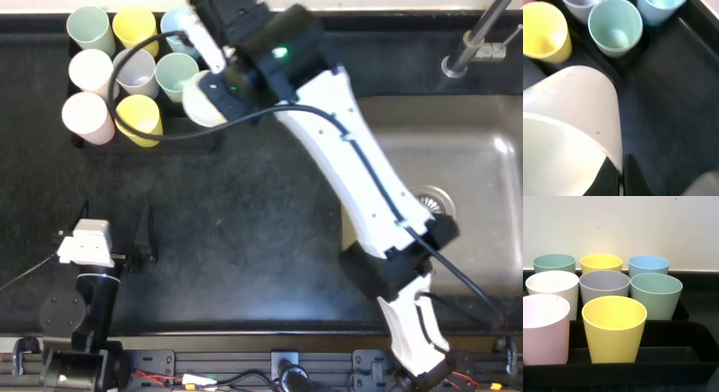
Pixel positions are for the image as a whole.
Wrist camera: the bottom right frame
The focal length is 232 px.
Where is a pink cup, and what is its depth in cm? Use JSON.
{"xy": [537, 328], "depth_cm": 24.2}
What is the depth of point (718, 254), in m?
0.538
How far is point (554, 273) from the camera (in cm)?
36.7
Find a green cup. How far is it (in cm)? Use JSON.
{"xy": [655, 295], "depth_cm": 33.4}
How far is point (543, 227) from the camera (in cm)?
49.2
